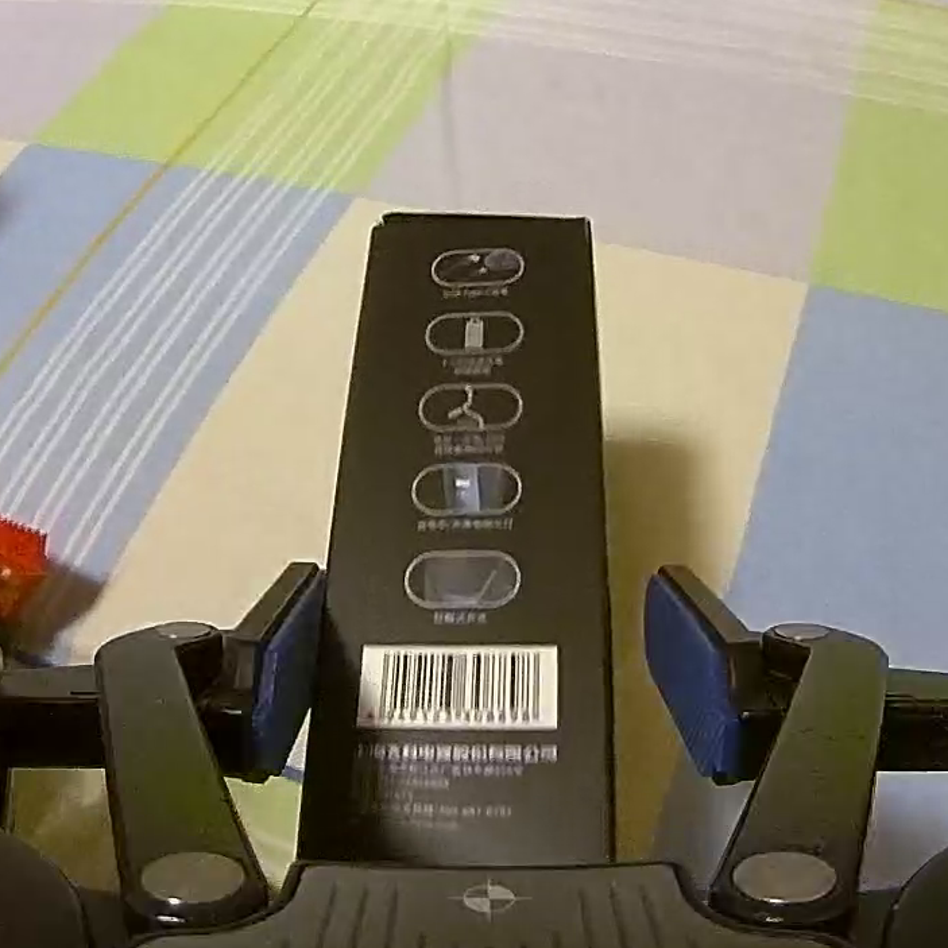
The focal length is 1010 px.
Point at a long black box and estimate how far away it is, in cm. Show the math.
Location: (471, 491)
Edge pixels: (331, 540), (603, 540)
Span in pixels = 603 − 331 = 272 px
Actual span ≈ 3.8 cm
Distance from the camera = focal length × actual span / span in pixels = 1010 × 3.8 / 272 = 14.1 cm
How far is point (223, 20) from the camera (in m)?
0.404
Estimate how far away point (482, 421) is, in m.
0.150
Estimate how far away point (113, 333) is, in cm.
29.7
